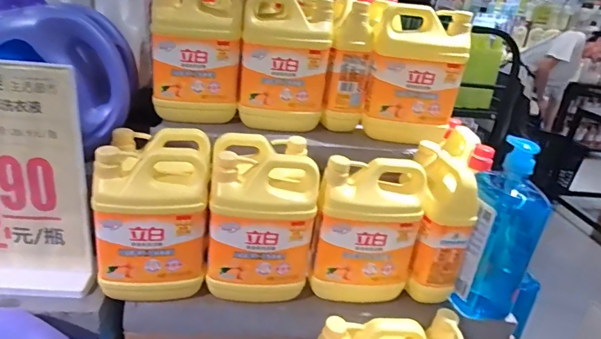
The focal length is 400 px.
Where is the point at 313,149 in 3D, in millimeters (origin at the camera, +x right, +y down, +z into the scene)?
(21, -35, 696)

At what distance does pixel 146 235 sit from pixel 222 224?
0.099 m

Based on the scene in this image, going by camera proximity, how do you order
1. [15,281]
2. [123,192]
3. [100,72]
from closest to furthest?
[123,192] → [15,281] → [100,72]

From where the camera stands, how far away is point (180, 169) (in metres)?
0.548

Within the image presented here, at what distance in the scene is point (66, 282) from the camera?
57.1 centimetres

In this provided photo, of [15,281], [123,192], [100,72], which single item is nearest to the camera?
[123,192]

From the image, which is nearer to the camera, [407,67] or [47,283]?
[47,283]

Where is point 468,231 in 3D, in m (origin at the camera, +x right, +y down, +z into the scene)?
(0.236, 0.087, 0.595)

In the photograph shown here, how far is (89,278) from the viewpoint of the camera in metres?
0.570

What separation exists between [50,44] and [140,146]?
21.6 cm

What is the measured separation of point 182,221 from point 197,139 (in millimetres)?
137

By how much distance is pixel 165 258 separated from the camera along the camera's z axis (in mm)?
546

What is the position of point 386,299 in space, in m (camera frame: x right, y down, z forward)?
(0.130, 0.199, 0.643)

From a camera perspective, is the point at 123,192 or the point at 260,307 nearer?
the point at 123,192

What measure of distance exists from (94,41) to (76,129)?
197 mm

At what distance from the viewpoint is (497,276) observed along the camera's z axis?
62.6cm

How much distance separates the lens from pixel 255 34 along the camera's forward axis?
0.640 meters

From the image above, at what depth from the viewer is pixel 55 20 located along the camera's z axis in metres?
0.573

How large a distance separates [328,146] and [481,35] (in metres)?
0.759

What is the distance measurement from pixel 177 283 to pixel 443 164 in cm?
42.9

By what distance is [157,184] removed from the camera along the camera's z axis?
19.92 inches

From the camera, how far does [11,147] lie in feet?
1.629

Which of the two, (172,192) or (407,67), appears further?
(407,67)
